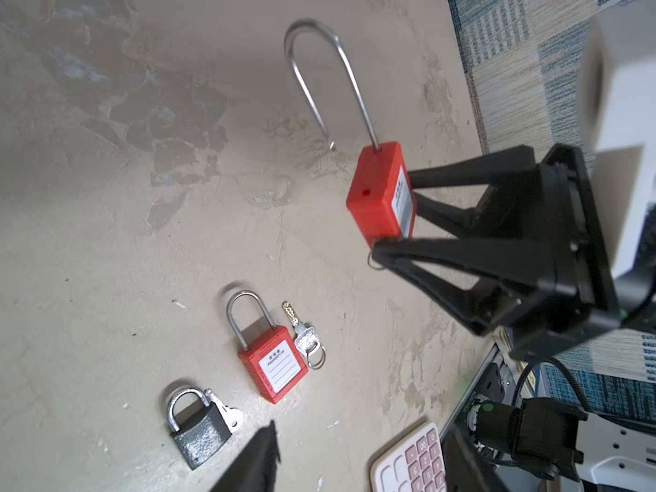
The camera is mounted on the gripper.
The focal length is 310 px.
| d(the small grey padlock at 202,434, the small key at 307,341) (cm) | 10.7 |
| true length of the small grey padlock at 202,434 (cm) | 5.0 |
